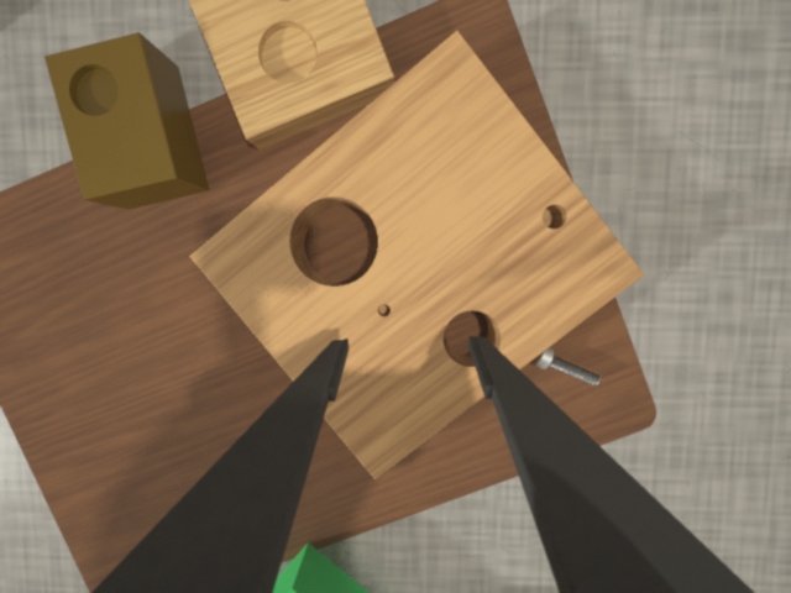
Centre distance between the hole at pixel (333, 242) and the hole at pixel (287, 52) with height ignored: 3 in
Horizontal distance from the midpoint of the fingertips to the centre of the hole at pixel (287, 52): 5 in
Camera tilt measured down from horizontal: 85 degrees
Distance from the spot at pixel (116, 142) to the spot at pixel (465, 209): 6 in
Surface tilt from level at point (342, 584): 90 degrees
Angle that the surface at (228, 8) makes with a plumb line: 90 degrees
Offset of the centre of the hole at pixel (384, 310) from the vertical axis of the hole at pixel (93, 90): 6 in
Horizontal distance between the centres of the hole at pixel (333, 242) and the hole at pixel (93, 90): 5 in
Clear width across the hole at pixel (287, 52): 1 in
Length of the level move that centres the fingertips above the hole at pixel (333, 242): 2 in
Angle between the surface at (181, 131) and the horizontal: 90 degrees
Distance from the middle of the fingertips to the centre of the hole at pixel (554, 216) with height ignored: 3 in
